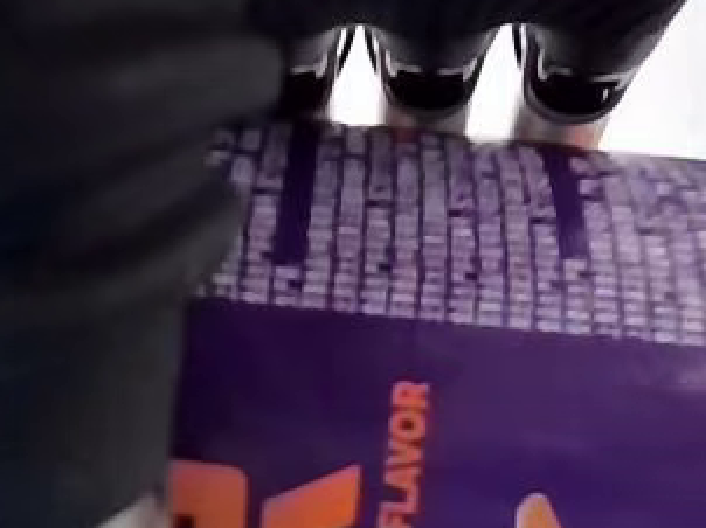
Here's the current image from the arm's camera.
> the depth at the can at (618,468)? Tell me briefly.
Approximately 7.7cm.
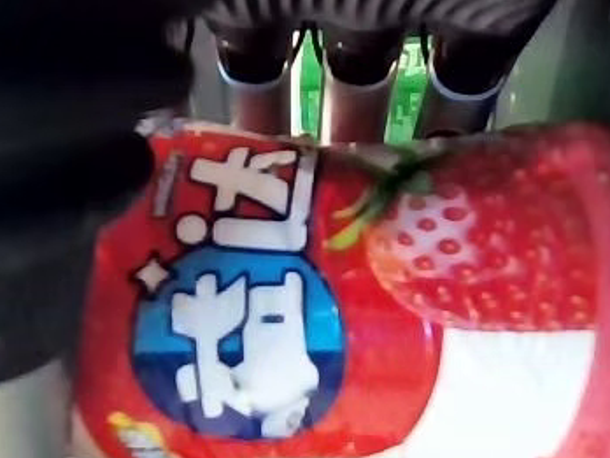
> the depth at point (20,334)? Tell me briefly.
Approximately 5.7cm.
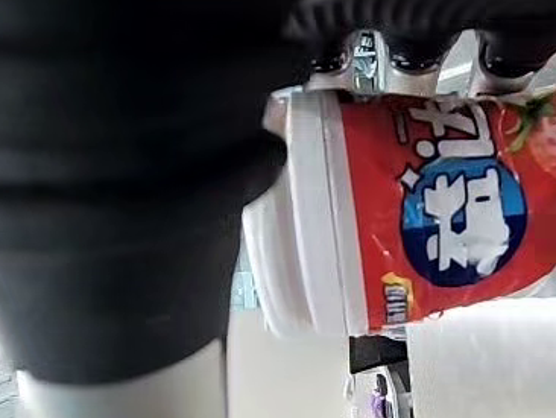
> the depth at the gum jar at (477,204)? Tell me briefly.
Approximately 9.3cm.
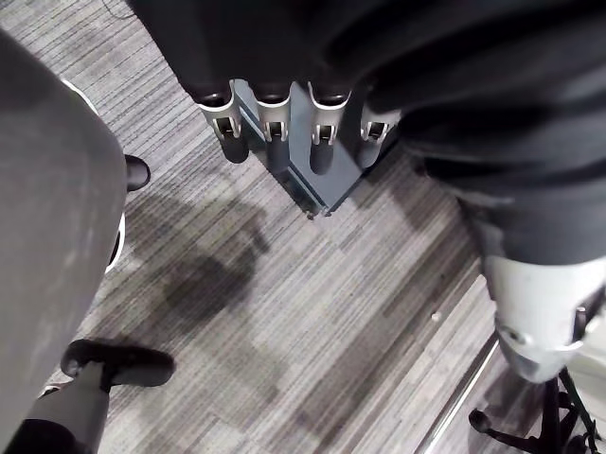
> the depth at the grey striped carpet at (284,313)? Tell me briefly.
Approximately 65.0cm.
